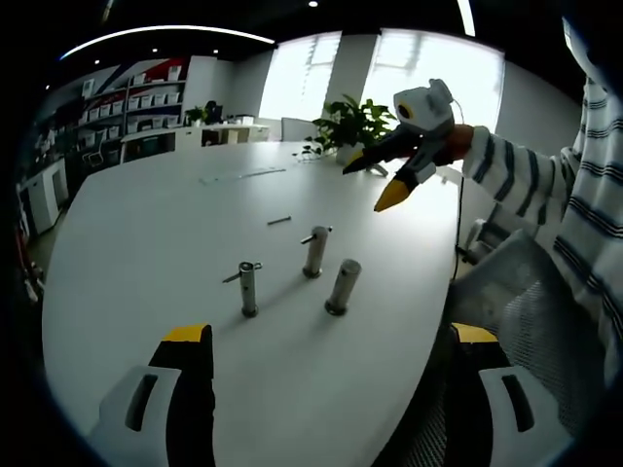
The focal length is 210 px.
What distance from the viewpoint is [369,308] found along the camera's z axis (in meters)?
0.237

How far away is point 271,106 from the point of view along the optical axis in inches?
132.79

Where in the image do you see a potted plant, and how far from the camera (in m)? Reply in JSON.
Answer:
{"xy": [354, 121], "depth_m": 0.852}

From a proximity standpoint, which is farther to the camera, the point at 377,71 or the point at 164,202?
the point at 377,71

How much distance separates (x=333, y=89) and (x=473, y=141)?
3.064 meters

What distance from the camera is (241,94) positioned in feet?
12.036

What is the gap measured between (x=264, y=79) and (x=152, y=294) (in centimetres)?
466.8

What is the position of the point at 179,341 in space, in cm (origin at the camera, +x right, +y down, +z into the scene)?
(-6.7, 4.7, 6.8)

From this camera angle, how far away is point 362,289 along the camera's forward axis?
0.867 ft

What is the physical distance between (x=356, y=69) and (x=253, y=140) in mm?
1890

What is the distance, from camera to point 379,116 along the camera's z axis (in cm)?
83.6

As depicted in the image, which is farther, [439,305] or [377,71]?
[377,71]

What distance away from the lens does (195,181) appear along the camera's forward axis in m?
0.461

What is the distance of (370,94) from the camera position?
2.253 m

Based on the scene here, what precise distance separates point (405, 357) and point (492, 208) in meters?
2.499

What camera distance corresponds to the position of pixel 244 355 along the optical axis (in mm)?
155

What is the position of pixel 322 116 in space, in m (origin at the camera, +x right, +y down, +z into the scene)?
(-0.054, -1.882, 2.784)

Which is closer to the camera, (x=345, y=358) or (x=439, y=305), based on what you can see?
(x=345, y=358)
